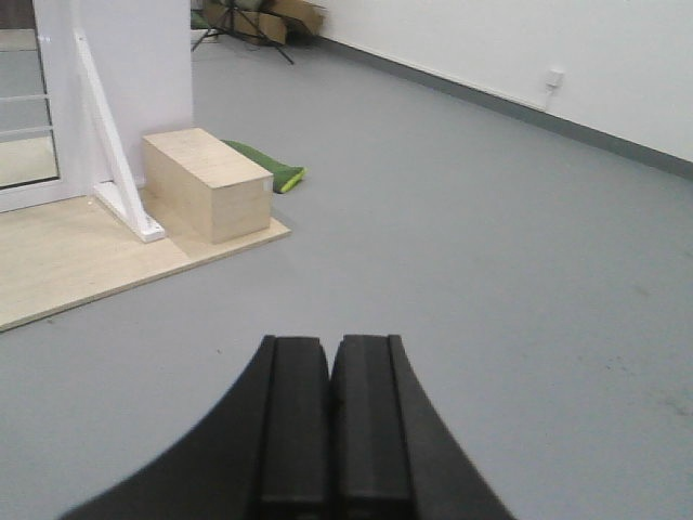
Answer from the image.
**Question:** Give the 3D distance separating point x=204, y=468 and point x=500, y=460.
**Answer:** 4.0 ft.

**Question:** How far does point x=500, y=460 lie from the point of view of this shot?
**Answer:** 3.8 ft.

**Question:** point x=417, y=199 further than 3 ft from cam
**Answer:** Yes.

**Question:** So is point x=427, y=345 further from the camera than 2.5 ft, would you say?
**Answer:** Yes.

